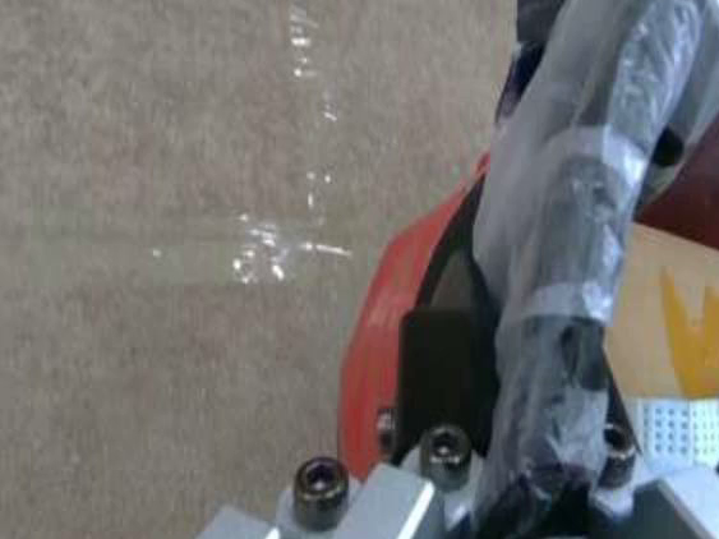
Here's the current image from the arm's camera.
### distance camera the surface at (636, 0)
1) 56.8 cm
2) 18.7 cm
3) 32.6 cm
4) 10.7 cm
4

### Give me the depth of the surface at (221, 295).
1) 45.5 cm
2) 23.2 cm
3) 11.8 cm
1

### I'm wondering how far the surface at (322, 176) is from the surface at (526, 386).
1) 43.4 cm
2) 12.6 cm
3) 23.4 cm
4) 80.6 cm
1

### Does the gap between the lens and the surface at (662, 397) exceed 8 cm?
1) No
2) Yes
2

